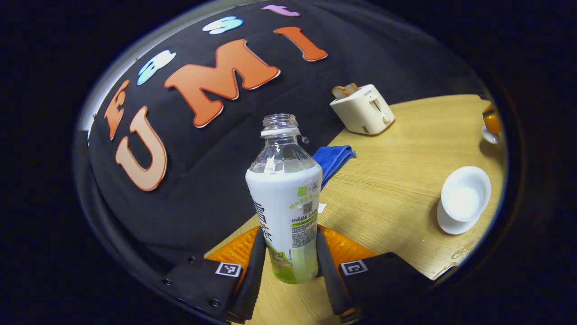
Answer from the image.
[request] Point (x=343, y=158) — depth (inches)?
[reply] 17.2in, roughly.
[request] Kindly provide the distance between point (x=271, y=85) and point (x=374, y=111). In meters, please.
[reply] 0.403m or so.
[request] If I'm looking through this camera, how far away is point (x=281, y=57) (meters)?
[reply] 0.472m or so.
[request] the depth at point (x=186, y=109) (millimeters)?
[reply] Roughly 408mm from the viewpoint.
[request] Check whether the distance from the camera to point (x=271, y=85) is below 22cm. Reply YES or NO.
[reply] NO
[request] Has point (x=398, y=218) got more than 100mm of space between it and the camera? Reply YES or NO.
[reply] YES
